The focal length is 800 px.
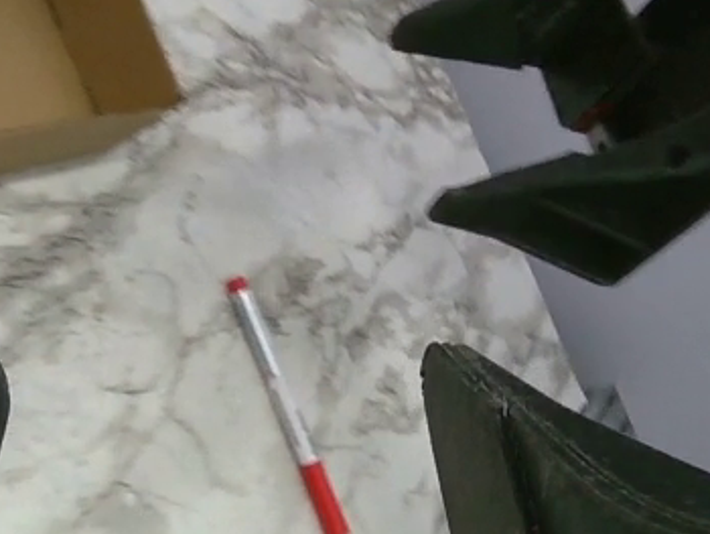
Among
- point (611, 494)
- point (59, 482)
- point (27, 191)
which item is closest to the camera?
point (611, 494)

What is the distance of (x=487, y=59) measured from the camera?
359mm

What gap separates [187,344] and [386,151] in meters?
0.266

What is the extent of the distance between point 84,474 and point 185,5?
272mm

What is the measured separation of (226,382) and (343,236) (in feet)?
0.504

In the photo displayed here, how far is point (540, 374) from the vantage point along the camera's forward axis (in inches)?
26.47

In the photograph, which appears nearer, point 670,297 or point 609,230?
point 609,230

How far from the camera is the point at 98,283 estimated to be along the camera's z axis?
1.095 ft

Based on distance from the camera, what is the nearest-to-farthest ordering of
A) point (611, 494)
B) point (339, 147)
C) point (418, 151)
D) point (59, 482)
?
1. point (611, 494)
2. point (59, 482)
3. point (339, 147)
4. point (418, 151)

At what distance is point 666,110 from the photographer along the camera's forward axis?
316mm

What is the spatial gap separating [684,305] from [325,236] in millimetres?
385

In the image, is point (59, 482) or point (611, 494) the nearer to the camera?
point (611, 494)

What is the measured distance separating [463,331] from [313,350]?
178 mm

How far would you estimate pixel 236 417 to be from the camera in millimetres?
376

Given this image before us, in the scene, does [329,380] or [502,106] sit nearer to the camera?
[329,380]

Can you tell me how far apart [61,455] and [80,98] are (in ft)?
0.537

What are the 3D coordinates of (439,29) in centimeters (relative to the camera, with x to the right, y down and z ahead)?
(3.5, -10.0, 34.1)

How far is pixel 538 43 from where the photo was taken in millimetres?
357

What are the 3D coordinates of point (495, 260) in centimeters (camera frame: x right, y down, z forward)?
(11.3, -0.5, 67.2)

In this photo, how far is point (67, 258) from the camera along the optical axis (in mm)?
324

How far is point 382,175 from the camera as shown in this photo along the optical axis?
1.854 feet

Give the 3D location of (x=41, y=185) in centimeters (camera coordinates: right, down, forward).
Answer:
(-13.3, -3.5, 32.5)

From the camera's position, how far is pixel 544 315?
72.0 centimetres
